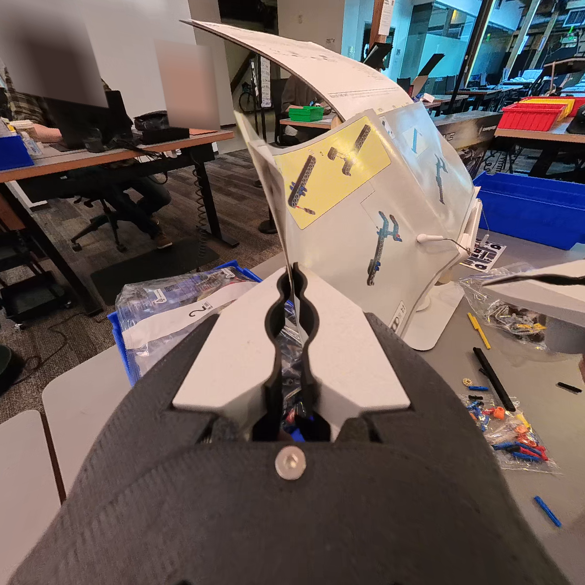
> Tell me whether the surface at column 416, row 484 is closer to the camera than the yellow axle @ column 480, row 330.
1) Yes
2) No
1) Yes
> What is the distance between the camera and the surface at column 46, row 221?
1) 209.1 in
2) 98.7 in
2) 98.7 in
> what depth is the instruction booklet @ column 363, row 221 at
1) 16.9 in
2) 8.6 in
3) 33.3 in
2) 8.6 in
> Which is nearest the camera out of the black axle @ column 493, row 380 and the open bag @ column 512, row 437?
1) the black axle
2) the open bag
2) the open bag
